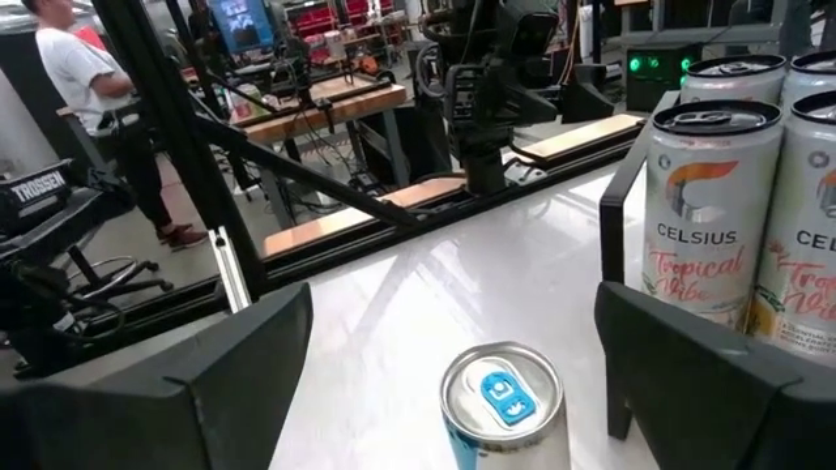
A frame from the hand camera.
**Question:** With a gradient filter shading the lower part of the frame, which of the black frame rail located at (x=610, y=206) or the black-topped can located at (x=736, y=77) receives heavier shading?
A) the black-topped can
B) the black frame rail
**Answer:** B) the black frame rail

**Question:** A crop window is centered on the black-topped can located at (x=736, y=77). To re-center it on the black frame rail located at (x=610, y=206), which way should it slide, left or right?
A) right
B) left
**Answer:** B) left

**Question:** With x growing to the right, is centre_x minus the black frame rail located at (x=610, y=206)'s x less than zero?
A) no
B) yes
**Answer:** B) yes

**Question:** Which image half, left or right, should the arm drop a lid in so it shares a side with the black-topped can located at (x=736, y=77)?
A) left
B) right
**Answer:** B) right

